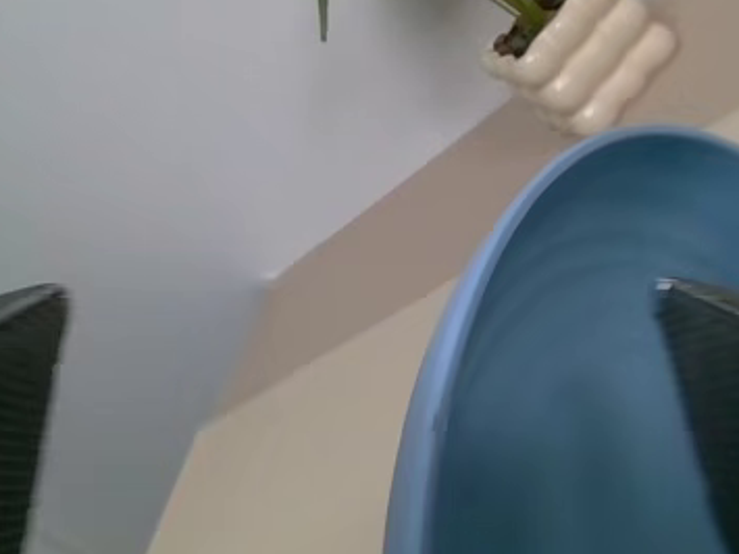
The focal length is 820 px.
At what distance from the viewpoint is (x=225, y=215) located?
2.802 ft

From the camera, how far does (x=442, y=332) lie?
11.2cm

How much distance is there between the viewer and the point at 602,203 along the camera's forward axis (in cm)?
15.7

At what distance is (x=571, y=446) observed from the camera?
0.443ft

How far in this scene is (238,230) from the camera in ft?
2.842

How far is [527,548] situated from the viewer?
0.396 feet

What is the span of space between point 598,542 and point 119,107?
73.2 centimetres

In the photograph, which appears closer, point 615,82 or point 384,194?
point 615,82

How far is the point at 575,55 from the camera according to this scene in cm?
53.5

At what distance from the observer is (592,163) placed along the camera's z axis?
152mm

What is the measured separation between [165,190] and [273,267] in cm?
14.5

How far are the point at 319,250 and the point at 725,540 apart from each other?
77.9cm

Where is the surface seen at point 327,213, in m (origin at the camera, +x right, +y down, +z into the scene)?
(-0.043, -0.064, 0.832)

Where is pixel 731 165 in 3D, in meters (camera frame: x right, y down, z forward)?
(0.075, -0.023, 0.179)

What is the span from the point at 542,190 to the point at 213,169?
27.78 inches

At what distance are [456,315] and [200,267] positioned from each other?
82.6 cm

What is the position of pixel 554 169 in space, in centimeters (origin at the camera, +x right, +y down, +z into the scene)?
(3.1, -1.8, 14.3)

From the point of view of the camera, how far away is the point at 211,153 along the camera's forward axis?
0.799 metres

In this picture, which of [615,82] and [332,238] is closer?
[615,82]

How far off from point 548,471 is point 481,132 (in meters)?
0.602
